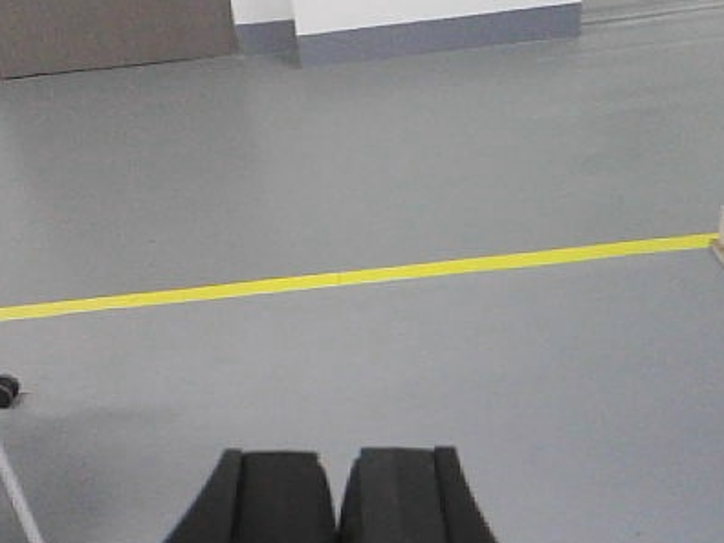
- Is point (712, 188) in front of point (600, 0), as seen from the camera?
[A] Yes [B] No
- A
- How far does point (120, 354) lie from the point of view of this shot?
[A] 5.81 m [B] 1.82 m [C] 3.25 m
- B
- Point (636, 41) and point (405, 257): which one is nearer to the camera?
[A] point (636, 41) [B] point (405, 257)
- B
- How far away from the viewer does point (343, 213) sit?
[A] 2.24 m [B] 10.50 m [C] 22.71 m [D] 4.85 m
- A
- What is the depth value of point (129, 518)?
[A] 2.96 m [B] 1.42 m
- B
